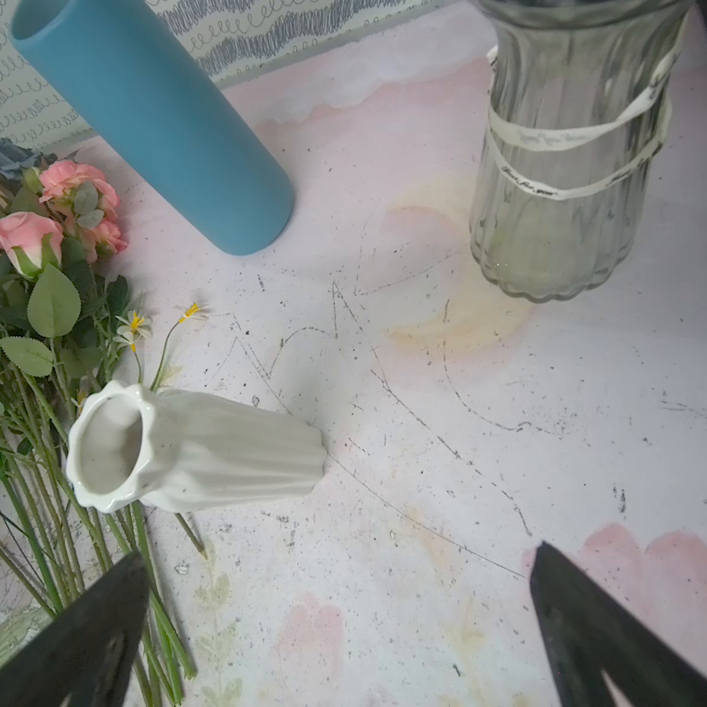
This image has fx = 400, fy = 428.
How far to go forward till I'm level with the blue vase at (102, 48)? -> 0.210 m forward.
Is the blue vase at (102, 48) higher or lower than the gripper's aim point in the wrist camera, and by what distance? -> That's 0.129 m up, gripper frame.
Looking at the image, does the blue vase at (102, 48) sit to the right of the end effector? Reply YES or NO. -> NO
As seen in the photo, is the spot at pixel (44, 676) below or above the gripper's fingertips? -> In the photo, the spot at pixel (44, 676) is below the gripper's fingertips.
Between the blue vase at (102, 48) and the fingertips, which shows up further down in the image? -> The fingertips are further down in the image.
